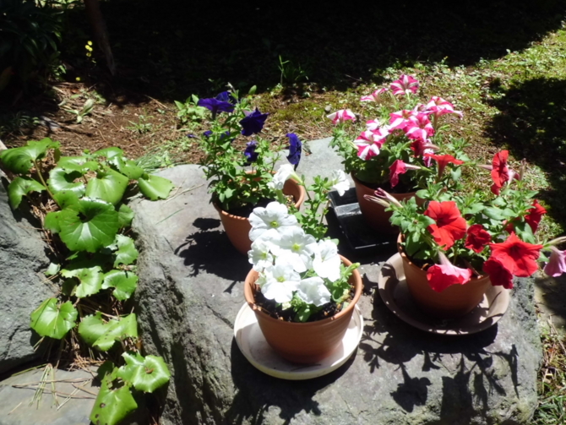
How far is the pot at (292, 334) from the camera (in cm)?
72.5
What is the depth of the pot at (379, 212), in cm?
99.6
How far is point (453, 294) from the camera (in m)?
0.75
